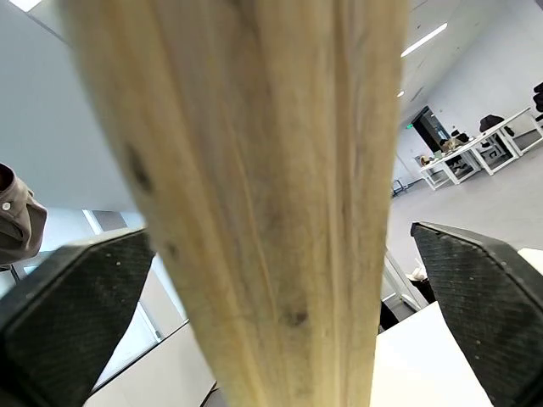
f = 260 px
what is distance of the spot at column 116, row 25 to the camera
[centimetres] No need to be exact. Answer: 7 centimetres.
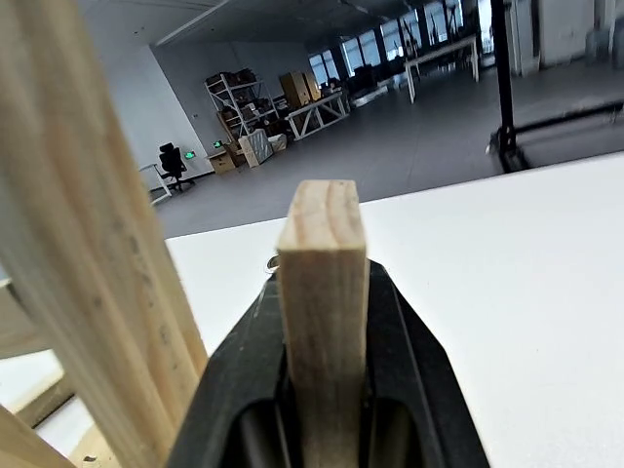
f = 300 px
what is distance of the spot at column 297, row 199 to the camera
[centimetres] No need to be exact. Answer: 7 centimetres.
